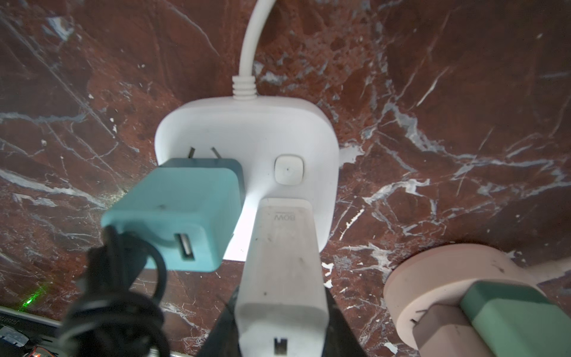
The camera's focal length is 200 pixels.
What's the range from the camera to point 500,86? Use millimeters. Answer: About 105 millimeters from the camera.
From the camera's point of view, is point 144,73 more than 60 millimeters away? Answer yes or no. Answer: Yes.
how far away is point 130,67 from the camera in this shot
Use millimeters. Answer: Estimated at 115 millimeters.
